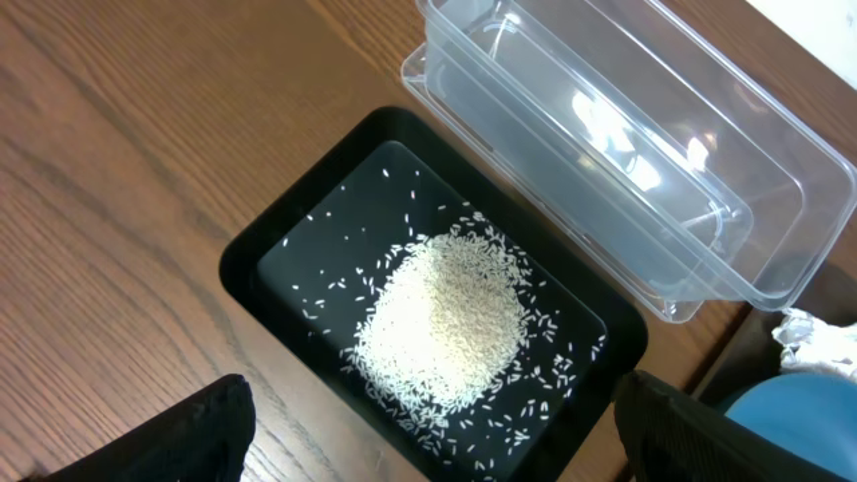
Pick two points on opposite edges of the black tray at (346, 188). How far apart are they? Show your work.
Real size ≈ 28.3 cm
Opposite edges: (301, 180), (582, 440)
Apparent size = √((582 − 301)² + (440 − 180)²) = 383 px
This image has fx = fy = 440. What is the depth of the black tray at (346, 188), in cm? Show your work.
Depth = focal length × real size / apparent size = 440 × 28.3 / 383 = 32.5 cm
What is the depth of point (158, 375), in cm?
31.0
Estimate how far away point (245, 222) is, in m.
0.342
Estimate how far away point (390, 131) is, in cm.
36.2
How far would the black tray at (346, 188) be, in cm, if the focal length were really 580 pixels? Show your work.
Depth = focal length × real size / apparent size = 580 × 28.3 / 383 = 42.9 cm
